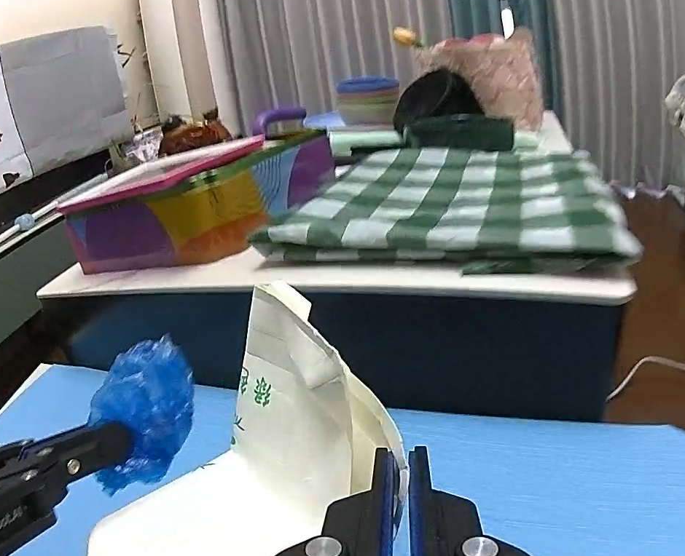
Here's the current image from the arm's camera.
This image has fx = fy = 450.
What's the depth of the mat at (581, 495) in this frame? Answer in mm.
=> approx. 209 millimeters
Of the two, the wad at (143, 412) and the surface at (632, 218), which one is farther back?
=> the surface at (632, 218)
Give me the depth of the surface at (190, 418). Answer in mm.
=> approx. 194 millimeters
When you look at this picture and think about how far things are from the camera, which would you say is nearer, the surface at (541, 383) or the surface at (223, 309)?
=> the surface at (541, 383)
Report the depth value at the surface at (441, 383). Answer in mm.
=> approx. 288 millimeters
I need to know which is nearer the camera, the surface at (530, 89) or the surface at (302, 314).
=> the surface at (302, 314)
